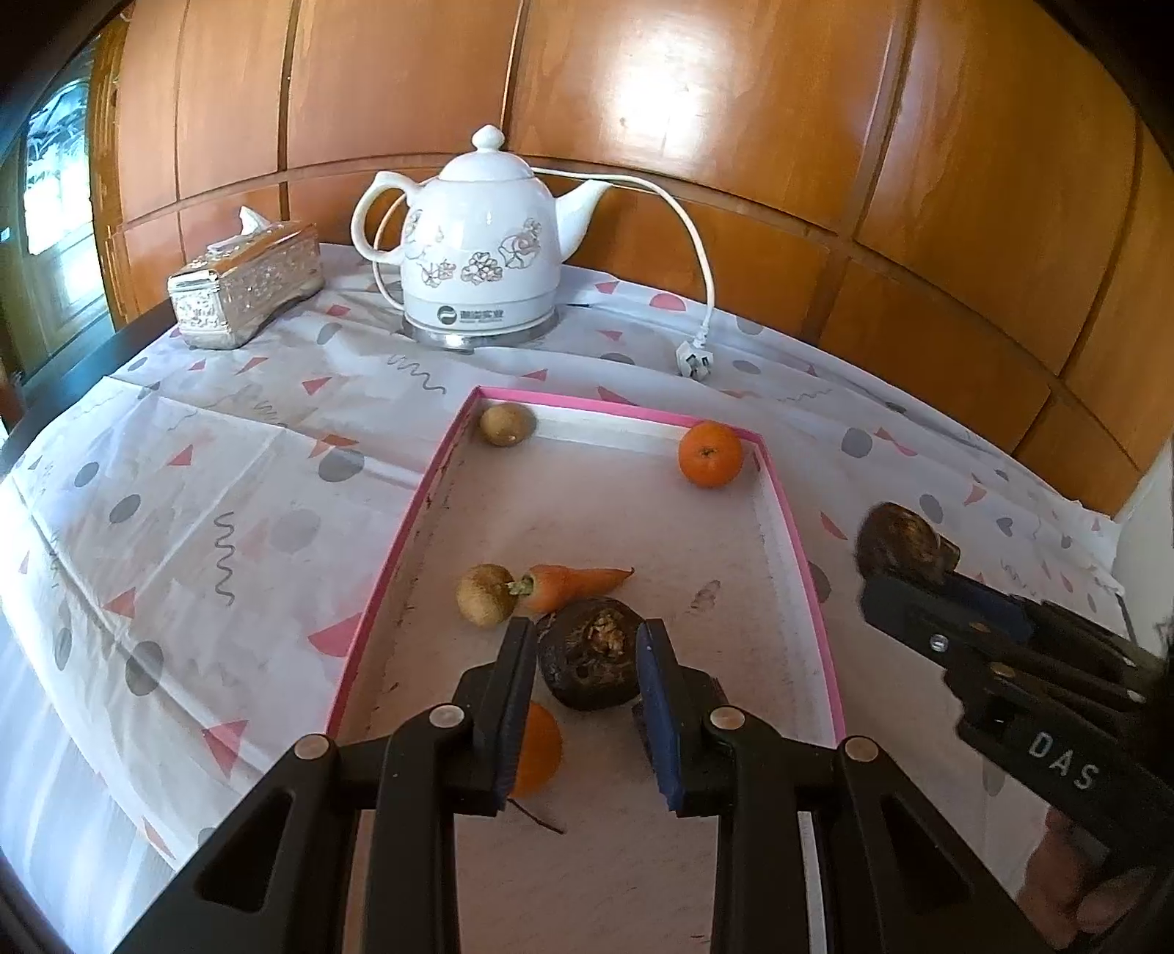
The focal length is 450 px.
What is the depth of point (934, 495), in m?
0.332
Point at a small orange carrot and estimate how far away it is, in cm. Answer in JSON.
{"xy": [544, 588], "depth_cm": 17.9}
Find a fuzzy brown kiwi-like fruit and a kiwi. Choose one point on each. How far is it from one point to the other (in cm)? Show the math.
Fuzzy brown kiwi-like fruit: at (486, 601), depth ≈ 17.4 cm
Kiwi: at (507, 425), depth ≈ 25.9 cm
Gap in the image plane ≈ 8.6 cm
Depth gap = 25.9 - 17.4 = 8.5 cm
Total distance = √(gap in the image plane² + depth gap²) = √(8.6² + 8.5²) = 12.1 cm
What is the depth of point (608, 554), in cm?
22.6
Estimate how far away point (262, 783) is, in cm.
5.2
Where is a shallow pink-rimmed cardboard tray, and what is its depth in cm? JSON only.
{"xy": [596, 492], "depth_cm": 25.6}
